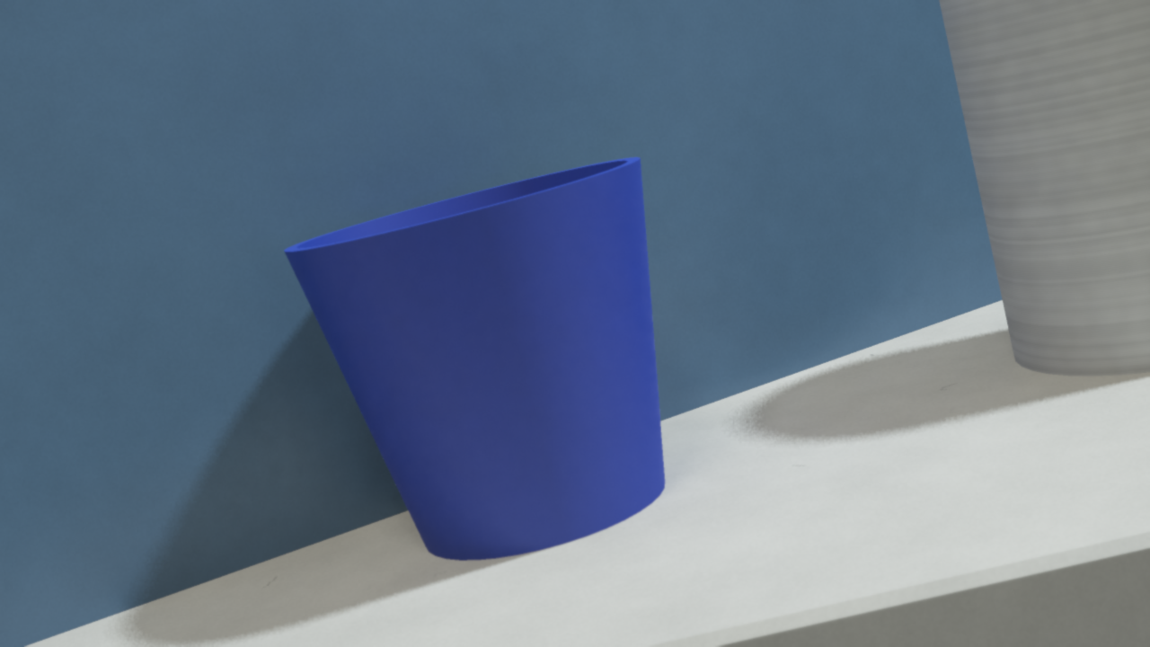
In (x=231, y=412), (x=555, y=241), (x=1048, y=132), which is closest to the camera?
(x=555, y=241)

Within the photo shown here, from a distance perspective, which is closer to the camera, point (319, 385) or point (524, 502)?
point (524, 502)

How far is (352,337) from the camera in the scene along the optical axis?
1.024 feet

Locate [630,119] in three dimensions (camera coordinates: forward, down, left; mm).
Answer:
(400, -58, -16)

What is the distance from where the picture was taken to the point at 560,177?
36.6 centimetres

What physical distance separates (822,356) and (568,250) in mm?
149

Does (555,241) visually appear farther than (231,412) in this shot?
No

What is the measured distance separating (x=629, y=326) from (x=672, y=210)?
0.313 feet

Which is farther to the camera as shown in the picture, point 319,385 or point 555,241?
point 319,385

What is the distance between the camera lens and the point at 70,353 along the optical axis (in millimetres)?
347

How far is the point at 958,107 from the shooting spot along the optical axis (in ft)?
1.451

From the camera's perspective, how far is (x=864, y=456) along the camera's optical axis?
0.325m

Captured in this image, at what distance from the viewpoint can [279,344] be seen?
14.41 inches

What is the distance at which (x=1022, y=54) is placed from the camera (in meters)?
0.331

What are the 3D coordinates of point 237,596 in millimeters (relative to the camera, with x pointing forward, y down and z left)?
(342, 66, 82)

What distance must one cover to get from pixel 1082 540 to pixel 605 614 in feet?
0.285

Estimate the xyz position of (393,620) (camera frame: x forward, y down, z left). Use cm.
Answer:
(29.5, 6.2, 3.8)

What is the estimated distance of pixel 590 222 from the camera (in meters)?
0.305

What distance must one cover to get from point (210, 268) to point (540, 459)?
10.7cm

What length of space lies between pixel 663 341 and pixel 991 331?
0.097m

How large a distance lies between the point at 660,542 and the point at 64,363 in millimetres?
155

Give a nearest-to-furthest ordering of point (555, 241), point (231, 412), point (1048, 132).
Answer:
point (555, 241) < point (1048, 132) < point (231, 412)

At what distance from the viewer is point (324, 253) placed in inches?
11.99
